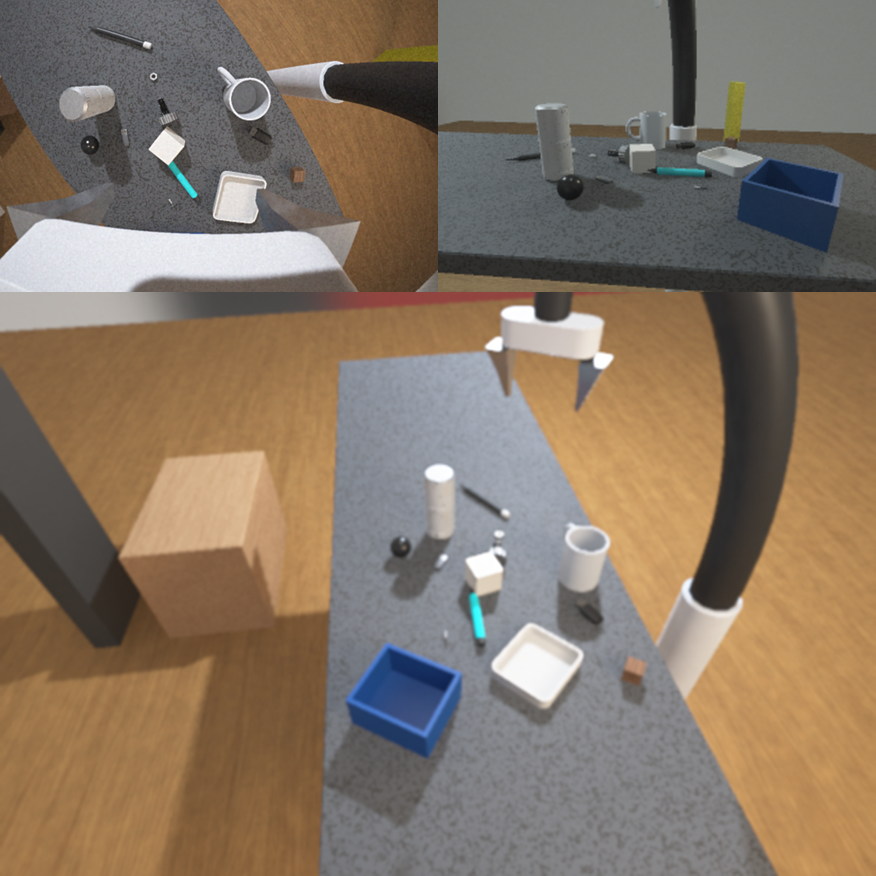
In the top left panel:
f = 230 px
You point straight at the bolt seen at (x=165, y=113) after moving 2.2 in to the left and 0.5 in up.
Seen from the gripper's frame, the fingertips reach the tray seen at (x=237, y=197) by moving 3.4 in to the right, 6.8 in down and 12.5 in forward.
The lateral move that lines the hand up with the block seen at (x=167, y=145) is 2.0 in to the left.
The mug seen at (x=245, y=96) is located 13.2 in from the end effector's fingertips.
